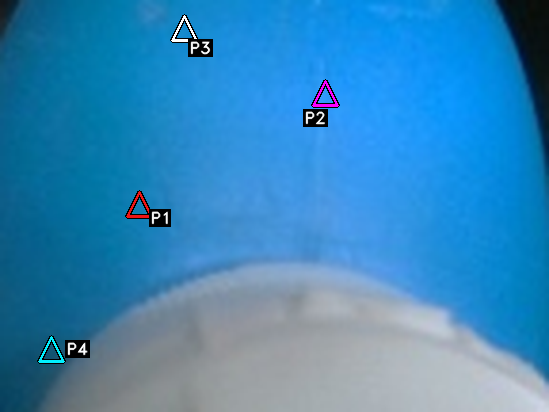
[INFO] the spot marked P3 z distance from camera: 3.0 inches
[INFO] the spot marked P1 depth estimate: 2.8 inches
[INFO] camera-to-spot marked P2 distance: 3.0 inches
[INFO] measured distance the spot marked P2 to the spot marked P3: 0.6 inches
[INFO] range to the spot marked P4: 2.8 inches
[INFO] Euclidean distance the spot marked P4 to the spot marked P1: 0.6 inches
